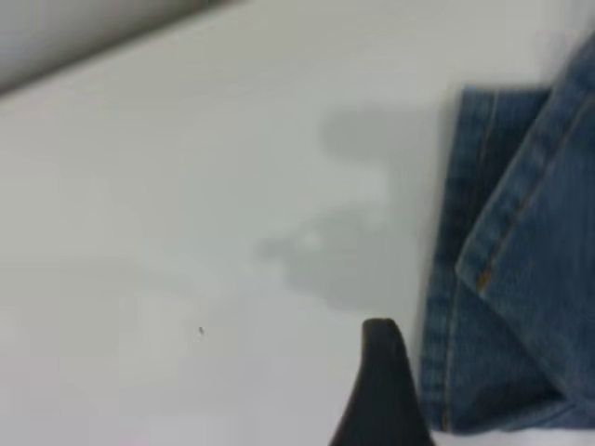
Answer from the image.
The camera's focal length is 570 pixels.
### How far away does the spot at (89, 370) sit from the point where this was shot?
1) 31.9 cm 2) 8.0 cm 3) 12.6 cm 4) 20.1 cm
1) 31.9 cm

### Where along the depth axis is the spot at (193, 131), counting from the camera?
1) 59.3 cm 2) 31.2 cm
2) 31.2 cm

### Is the separation between the spot at (432, 411) and the camera under 10 cm?
1) No 2) Yes
1) No

### Distance from the spot at (578, 184) to the spot at (432, 411)?
1) 22.8 cm 2) 13.2 cm
2) 13.2 cm

### How much distance separates the camera from the spot at (552, 388)?
1) 54.9 cm 2) 39.2 cm 3) 19.9 cm 4) 27.9 cm
4) 27.9 cm

